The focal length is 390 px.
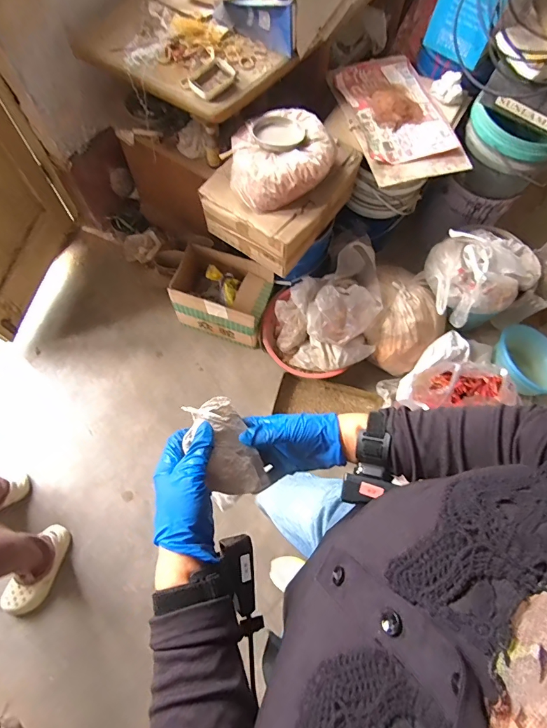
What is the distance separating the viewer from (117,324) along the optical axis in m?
1.643

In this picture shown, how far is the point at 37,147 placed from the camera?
1.441 m

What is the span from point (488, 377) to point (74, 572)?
1555 mm

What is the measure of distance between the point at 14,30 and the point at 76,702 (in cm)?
202.8

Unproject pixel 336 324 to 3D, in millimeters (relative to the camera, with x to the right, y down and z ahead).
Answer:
(214, -132, 1327)

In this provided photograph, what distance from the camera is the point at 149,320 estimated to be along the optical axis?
1627 millimetres

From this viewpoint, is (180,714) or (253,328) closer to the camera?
(180,714)

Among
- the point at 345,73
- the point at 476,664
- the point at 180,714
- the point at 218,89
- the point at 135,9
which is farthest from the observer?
the point at 345,73

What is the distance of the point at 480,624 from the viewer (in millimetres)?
185

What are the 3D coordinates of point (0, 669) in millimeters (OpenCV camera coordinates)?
(-862, 966, 1242)

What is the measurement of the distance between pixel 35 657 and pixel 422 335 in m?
1.664

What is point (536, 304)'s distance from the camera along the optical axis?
4.819ft

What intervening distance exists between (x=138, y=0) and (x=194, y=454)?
1516 mm

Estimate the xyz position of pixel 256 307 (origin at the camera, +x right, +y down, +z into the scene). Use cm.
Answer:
(-6.8, -21.9, 152.9)

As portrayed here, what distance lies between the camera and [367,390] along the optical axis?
1.538 m

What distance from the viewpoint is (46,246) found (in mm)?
1620

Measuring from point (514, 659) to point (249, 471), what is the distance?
0.313m

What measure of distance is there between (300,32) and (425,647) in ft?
4.690

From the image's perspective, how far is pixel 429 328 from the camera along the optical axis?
4.670ft

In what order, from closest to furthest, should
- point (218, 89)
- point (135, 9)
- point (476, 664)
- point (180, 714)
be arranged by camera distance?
point (476, 664) < point (180, 714) < point (218, 89) < point (135, 9)

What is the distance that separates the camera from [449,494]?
0.814 ft

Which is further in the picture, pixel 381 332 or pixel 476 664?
pixel 381 332

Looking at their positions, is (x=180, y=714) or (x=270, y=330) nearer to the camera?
(x=180, y=714)
